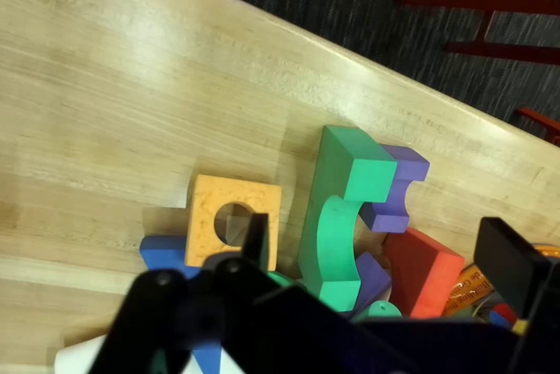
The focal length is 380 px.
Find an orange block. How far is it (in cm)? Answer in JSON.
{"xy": [427, 265], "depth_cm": 36.0}
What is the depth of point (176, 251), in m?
0.328
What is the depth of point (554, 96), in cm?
155.0
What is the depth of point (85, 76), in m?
0.284
